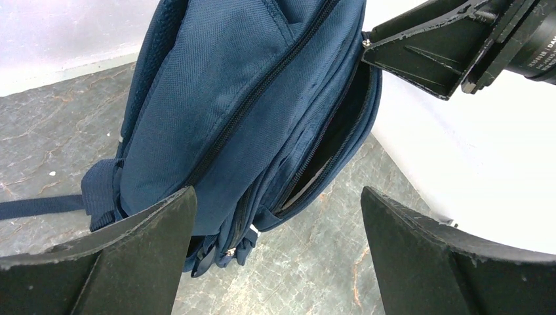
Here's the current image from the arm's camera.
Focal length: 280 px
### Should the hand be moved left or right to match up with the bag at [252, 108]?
Going by the photo, left.

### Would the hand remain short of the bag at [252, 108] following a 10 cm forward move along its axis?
Nope

